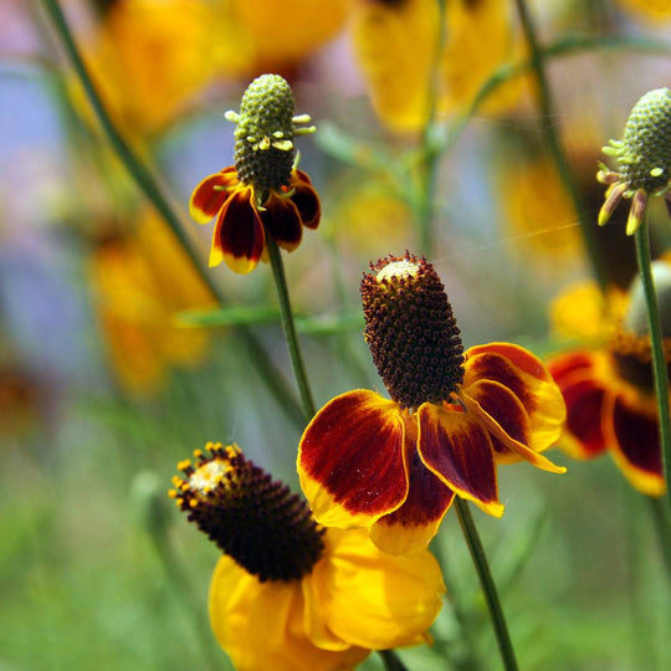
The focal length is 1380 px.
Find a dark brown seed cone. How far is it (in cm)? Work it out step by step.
Location: (411, 331)
Edges: (392, 256), (433, 401)
Size in the image = sqrt((433 - 392)^2 + (401 - 256)^2) = 151 px
Real size ≈ 2.1 cm
Depth = focal length * real size / size in the image = 1380 * 2.1 / 151 = 19.2 cm
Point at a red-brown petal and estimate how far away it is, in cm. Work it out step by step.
Location: (354, 460)
Edges: (344, 526), (364, 390)
Size in the image = sqrt((364 - 344)^2 + (526 - 390)^2) = 137 px
Real size ≈ 1.9 cm
Depth = focal length * real size / size in the image = 1380 * 1.9 / 137 = 19.1 cm
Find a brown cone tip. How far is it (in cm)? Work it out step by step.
Location: (249, 513)
Edges: (183, 461), (312, 567)
Size in the image = sqrt((312 - 183)^2 + (567 - 461)^2) = 167 px
Real size ≈ 2.5 cm
Depth = focal length * real size / size in the image = 1380 * 2.5 / 167 = 20.7 cm
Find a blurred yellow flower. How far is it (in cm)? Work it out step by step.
Location: (610, 379)
Edges: (593, 285), (633, 486)
Size in the image = sqrt((633 - 593)^2 + (486 - 285)^2) = 205 px
Real size ≈ 3.8 cm
Depth = focal length * real size / size in the image = 1380 * 3.8 / 205 = 25.6 cm
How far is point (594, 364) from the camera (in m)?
0.27
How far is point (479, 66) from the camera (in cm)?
34.4
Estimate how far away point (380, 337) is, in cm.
18.8
